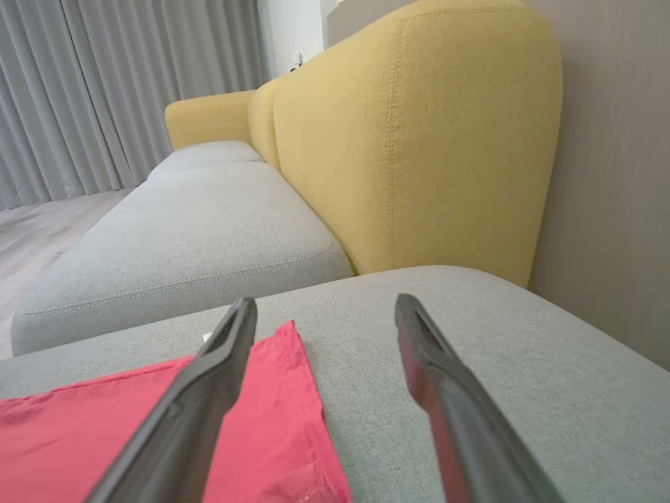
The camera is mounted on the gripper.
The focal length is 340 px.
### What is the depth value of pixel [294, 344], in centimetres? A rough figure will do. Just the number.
26

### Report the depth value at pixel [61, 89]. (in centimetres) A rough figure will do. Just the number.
279

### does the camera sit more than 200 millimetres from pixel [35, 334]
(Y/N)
Y

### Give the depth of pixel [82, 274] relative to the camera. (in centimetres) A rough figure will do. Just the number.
53

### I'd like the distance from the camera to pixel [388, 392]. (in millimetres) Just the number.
229

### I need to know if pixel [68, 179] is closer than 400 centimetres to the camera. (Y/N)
Y

